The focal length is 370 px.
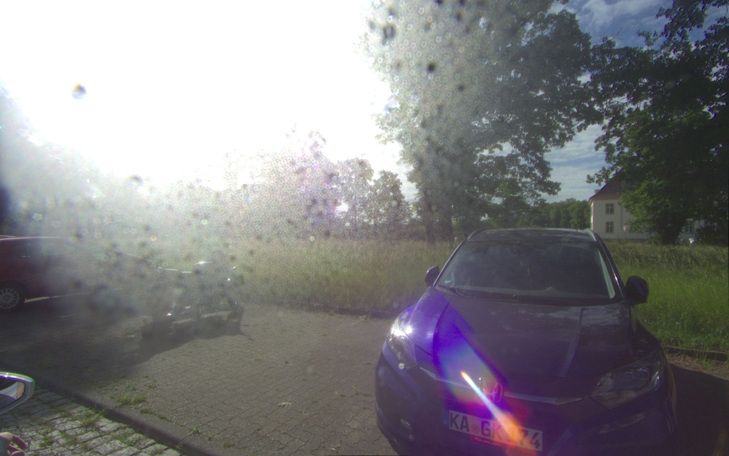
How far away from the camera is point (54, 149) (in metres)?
70.6

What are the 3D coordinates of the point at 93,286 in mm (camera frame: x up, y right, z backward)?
(-1173, -6385, -8785)

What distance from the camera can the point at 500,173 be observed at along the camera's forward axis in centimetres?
2755

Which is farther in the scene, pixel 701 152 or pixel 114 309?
pixel 701 152

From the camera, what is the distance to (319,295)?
793 cm

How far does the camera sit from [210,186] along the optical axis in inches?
2954

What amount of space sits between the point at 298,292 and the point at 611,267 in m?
6.32

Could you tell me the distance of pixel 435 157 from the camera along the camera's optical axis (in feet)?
71.3

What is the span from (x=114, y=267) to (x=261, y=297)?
3945mm

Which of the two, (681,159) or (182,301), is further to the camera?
(681,159)

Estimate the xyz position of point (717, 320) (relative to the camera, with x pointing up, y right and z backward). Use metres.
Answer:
(-1.11, 4.78, -5.06)

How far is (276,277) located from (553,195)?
23699 mm

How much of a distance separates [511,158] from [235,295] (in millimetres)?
23188

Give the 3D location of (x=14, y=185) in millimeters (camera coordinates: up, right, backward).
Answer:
(6034, -44509, -47331)

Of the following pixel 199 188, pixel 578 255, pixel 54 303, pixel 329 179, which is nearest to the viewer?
pixel 578 255

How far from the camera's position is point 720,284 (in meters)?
5.82

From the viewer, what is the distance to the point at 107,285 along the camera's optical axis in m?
9.05

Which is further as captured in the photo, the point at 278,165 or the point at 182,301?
the point at 278,165

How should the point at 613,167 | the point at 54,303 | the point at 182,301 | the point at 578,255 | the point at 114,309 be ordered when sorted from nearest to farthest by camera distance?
1. the point at 578,255
2. the point at 182,301
3. the point at 114,309
4. the point at 54,303
5. the point at 613,167

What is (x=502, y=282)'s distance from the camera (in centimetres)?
408

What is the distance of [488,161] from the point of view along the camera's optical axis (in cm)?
2771

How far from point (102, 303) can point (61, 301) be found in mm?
1228

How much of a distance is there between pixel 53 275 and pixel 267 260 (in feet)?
14.7
